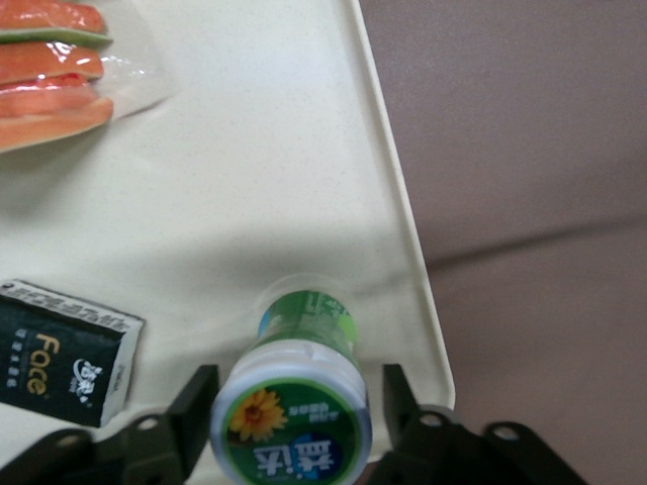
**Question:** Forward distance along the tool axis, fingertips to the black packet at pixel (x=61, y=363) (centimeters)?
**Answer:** Around 2.6 centimeters

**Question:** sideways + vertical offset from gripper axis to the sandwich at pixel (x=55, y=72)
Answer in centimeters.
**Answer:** Left 10.2 centimeters / up 12.2 centimeters

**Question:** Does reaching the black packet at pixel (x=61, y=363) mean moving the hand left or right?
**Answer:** Left

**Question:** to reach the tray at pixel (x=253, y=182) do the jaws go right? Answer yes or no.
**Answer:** No

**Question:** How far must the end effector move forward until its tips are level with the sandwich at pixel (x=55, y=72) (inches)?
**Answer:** Around 0.7 inches

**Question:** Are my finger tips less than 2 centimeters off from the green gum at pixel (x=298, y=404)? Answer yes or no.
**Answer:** No

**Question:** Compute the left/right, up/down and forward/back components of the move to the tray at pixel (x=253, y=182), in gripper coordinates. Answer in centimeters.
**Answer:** Left 2.8 centimeters / up 7.8 centimeters / forward 4.9 centimeters

